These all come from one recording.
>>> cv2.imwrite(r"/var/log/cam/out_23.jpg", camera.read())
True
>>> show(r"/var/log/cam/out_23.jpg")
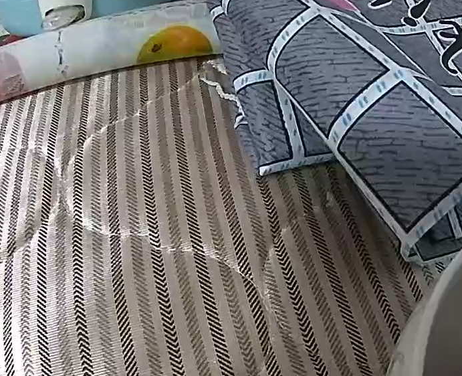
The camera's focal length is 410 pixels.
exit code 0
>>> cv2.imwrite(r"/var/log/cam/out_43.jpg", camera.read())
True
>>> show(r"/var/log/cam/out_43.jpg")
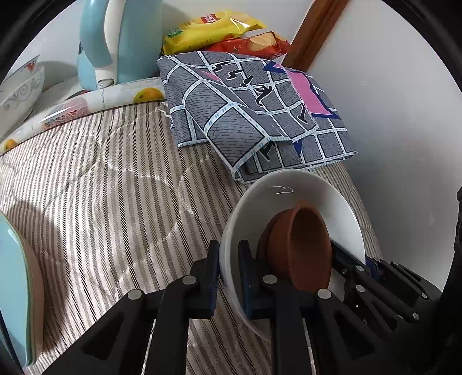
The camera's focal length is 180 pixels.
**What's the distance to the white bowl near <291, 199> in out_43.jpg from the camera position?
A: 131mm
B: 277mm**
A: 131mm

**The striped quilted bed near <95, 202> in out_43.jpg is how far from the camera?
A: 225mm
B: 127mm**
B: 127mm

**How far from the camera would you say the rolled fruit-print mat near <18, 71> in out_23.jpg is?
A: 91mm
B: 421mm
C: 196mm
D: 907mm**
C: 196mm

